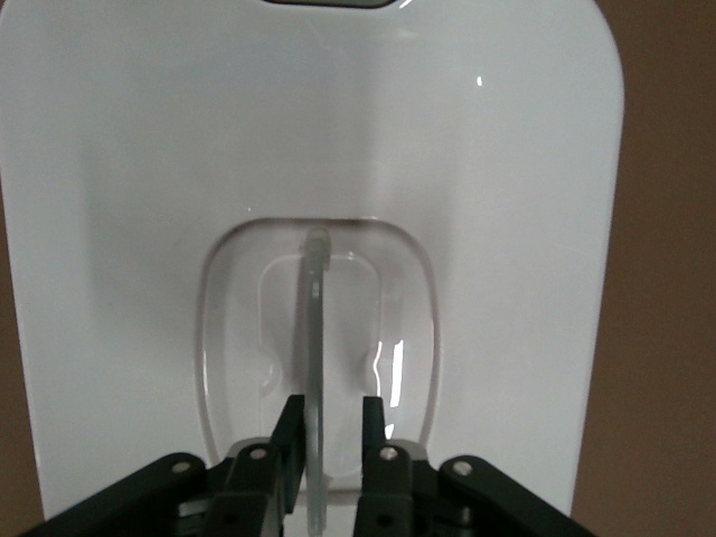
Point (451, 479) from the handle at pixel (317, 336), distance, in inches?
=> 3.0 in
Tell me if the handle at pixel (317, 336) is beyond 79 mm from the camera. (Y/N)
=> Y
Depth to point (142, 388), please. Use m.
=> 0.178 m
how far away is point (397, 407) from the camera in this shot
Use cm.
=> 17.9 cm
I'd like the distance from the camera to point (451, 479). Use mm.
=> 106 mm
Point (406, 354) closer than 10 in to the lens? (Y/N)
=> Y
